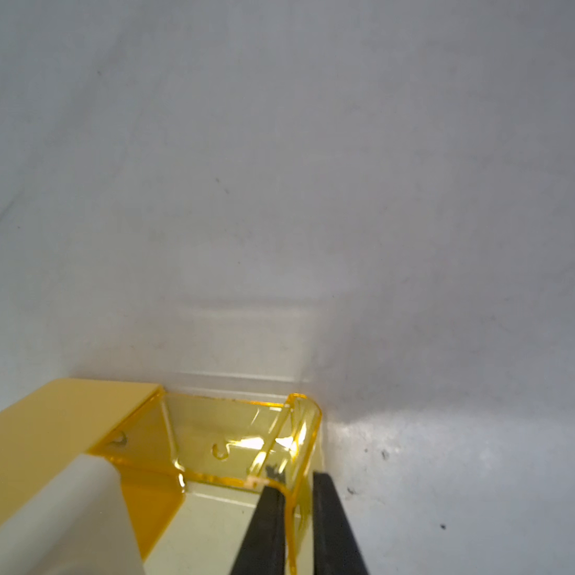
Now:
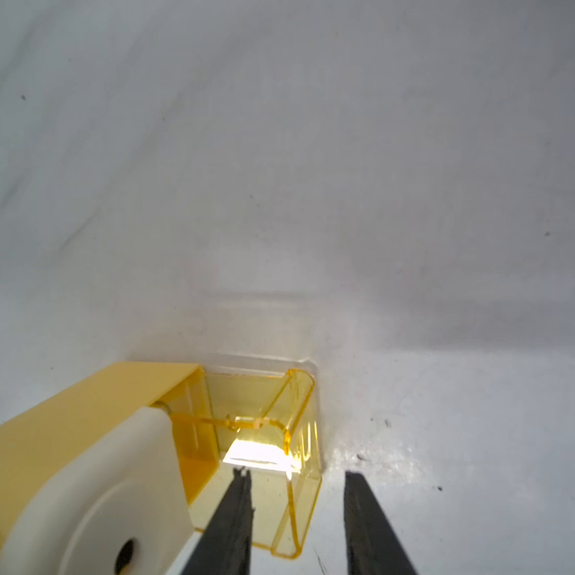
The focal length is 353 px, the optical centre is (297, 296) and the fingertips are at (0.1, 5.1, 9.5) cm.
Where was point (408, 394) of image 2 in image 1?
[411, 423]
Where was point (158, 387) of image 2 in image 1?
[104, 422]
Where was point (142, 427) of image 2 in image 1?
[77, 487]
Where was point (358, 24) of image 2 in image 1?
out of view
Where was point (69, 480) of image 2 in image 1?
out of view
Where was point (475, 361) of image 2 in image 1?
[495, 387]
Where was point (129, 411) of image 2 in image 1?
[63, 461]
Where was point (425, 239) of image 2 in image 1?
[443, 239]
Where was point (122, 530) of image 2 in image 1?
out of view
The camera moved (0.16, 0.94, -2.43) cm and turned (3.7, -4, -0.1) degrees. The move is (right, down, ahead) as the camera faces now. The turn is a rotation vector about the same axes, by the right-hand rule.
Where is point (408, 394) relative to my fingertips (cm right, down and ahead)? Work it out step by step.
In image 1: (411, 423)
Lens distortion: small
With the camera's turn undone = (411, 423) rotated by (-3.7, 4, 0.1) degrees = (442, 453)
Parallax in y = 453 - 394 = 59 px
Pixels from centre = 453 - 296 = 157 px
Depth = (focal length × move down - pixels from centre × move ahead) / parallax = (353 × 0.94 - 157 × (-2.43)) / 59 = (331.82 - (-381.51)) / 59 = 713.33 / 59 = 12.1 cm
Right of the camera ≈ 3.8 cm
Down from the camera ≈ 3.2 cm
From the fingertips = (right, down, depth) - fingertips = (3.8, 3.2, 12.1) - (0.1, 5.1, 9.5) = (3.7, -1.9, 2.6) cm
Is that point where the fingertips would close? no
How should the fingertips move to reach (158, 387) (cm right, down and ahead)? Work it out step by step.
In image 1: (104, 422)
Lens distortion: small
With the camera's turn undone = (104, 422) rotated by (-3.7, 4, 0.1) degrees = (130, 443)
Parallax in y = 443 - 387 = 56 px
Pixels from centre = 443 - 296 = 147 px
Depth = (focal length × move down - pixels from centre × move ahead) / parallax = (353 × 0.94 - 147 × (-2.43)) / 56 = (331.82 - (-357.21)) / 56 = 689.03 / 56 = 12.3 cm
Right of the camera ≈ -4.8 cm
Down from the camera ≈ 3.0 cm
From the fingertips = (right, down, depth) - fingertips = (-4.8, 3.0, 12.3) - (0.1, 5.1, 9.5) = (-4.9, -2.1, 2.8) cm
Is that point where the fingertips would close? no
